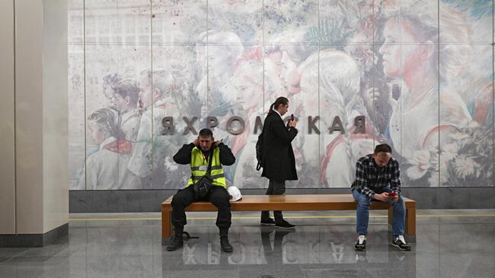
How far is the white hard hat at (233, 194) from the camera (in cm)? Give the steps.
Edges: (232, 185), (237, 201)
True span ≈ 22.9 cm
Span in the image = √((237 - 232)² + (201 - 185)²) = 17 px
Focal length ≈ 480 px
Distance = focal length · true span / span in the image = 480 · 22.9 / 17 = 646.6 cm
